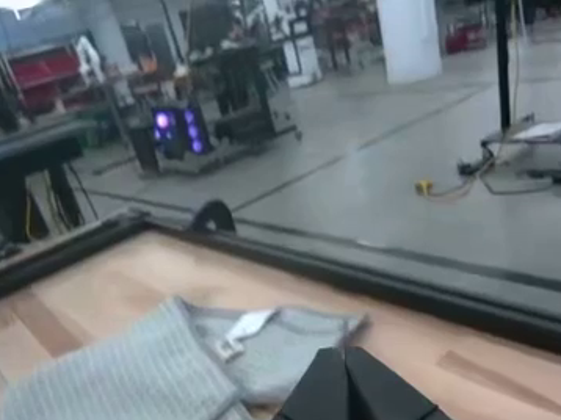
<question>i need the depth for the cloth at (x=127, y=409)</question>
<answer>373 mm</answer>
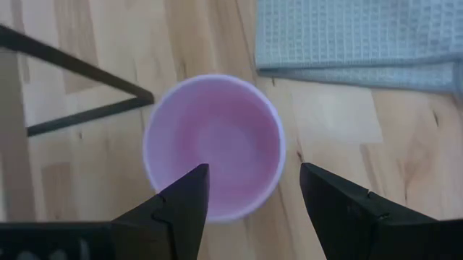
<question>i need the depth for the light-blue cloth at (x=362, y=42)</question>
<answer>207 mm</answer>
